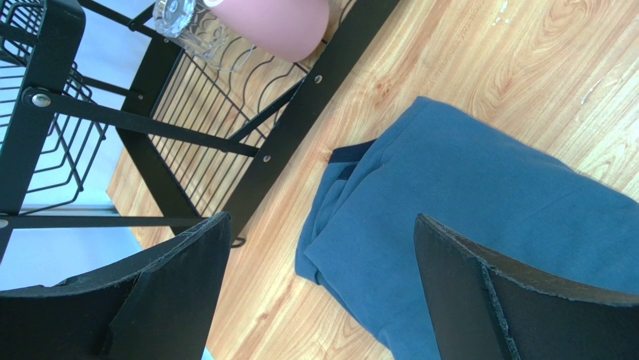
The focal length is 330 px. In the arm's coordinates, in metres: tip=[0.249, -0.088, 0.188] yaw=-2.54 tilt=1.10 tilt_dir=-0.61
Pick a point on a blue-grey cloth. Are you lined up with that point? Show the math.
Blue-grey cloth: at (445, 169)
Spot straight below the gripper: (434, 222)
Gap right in the picture ≈ 0.022 m
Gap up in the picture ≈ 0.042 m
Picture right, in the arm's axes = (cos(yaw), sin(yaw)) = (cos(-2.54), sin(-2.54)) = (-0.824, -0.566)
Picture up, in the arm's axes = (-sin(yaw), cos(yaw)) = (0.566, -0.824)
Move = gap right * picture right + gap up * picture up = 0.022 * (-0.824, -0.566) + 0.042 * (0.566, -0.824) = (0.006, -0.047) m
Target = tip + move = (0.249, -0.088) + (0.006, -0.047) = (0.255, -0.135) m
Length of the move = sqrt(0.006^2 + (-0.047)^2) = 0.047 m
Lined up (within 0.02 m)? 0.047 >= 0.02, so no
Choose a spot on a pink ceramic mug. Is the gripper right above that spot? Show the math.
Pink ceramic mug: at (280, 24)
Spot straight below the gripper: (434, 222)
Gap right in the picture ≈ -0.116 m
Gap up in the picture ≈ 0.189 m
Picture right, in the arm's axes = (cos(yaw), sin(yaw)) = (cos(-2.54), sin(-2.54)) = (-0.824, -0.566)
Picture up, in the arm's axes = (-sin(yaw), cos(yaw)) = (0.566, -0.824)
Move = gap right * picture right + gap up * picture up = -0.116 * (-0.824, -0.566) + 0.189 * (0.566, -0.824) = (0.203, -0.090) m
Target = tip + move = (0.249, -0.088) + (0.203, -0.090) = (0.452, -0.178) m
Length of the move = sqrt(0.203^2 + (-0.090)^2) = 0.222 m
Lined up (within 0.02 m)? 0.222 >= 0.02, so no
